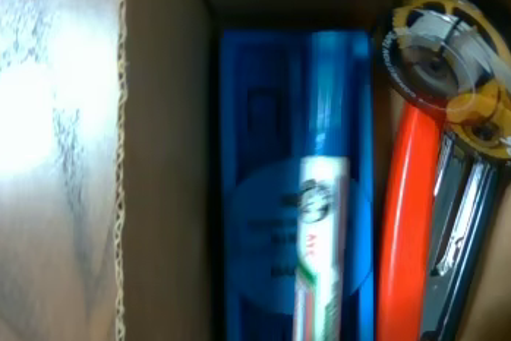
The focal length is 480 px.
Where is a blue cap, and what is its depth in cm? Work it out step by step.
Location: (333, 44)
Edge pixels: (325, 154), (333, 31)
Apparent size = sqrt((333 - 325)**2 + (154 - 31)**2) = 123 px
Actual size ~ 3.8 cm
Depth = focal length * actual size / apparent size = 480 * 3.8 / 123 = 14.8 cm
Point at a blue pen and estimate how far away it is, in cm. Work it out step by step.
Location: (325, 164)
Edge pixels: (298, 249), (343, 252)
Apparent size = sqrt((343 - 298)**2 + (252 - 249)**2) = 45 px
Actual size ~ 1.4 cm
Depth = focal length * actual size / apparent size = 480 * 1.4 / 45 = 14.9 cm
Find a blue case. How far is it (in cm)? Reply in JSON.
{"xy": [264, 56], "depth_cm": 16.4}
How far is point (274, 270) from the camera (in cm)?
16.1
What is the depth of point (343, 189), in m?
0.15
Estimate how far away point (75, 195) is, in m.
0.18
